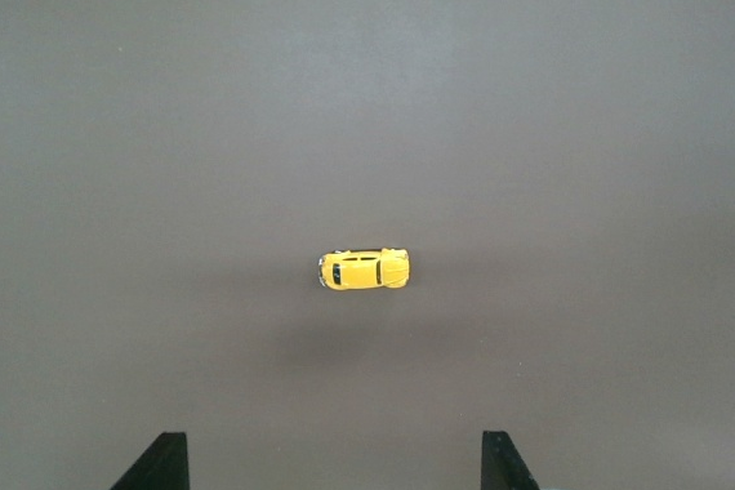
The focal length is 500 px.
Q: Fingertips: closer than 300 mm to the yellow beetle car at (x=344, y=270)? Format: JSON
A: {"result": false}
